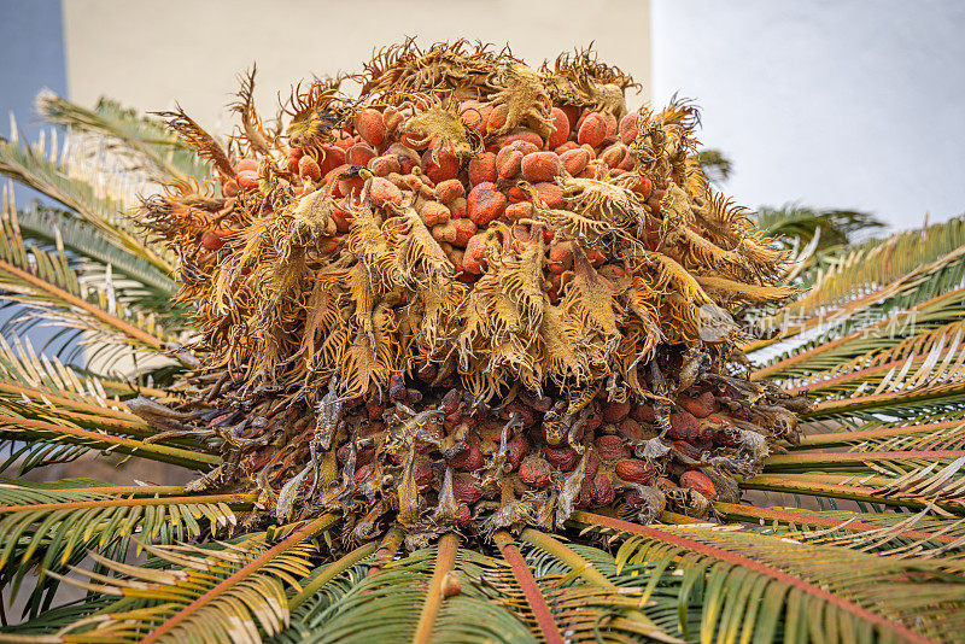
Q: What's the distance to the female cycad cone @ (x=468, y=303) from the camera position?
1. 561 millimetres 2. 364 millimetres
A: 1
Q: How much distance separates the camera from point (x=563, y=496)?
1. 560 millimetres 2. 2357 millimetres 3. 4838 millimetres 4. 1148 millimetres
A: 1
Q: So how far away from us is point (x=369, y=158) in this picture?
1. 605 millimetres 2. 1210 millimetres 3. 856 millimetres
A: 1
Q: What's the 3D distance the female cycad cone @ (x=468, y=303) to point (x=563, y=496)?
1. 137 millimetres 2. 512 millimetres 3. 990 millimetres 4. 265 millimetres
A: 1
Q: From where this photo was taken, how far away is point (x=473, y=202)?
1. 193 millimetres 2. 335 millimetres 3. 583 millimetres
A: 3
Q: what depth is point (x=571, y=516) at
1. 815 millimetres 2. 572 millimetres
A: 2
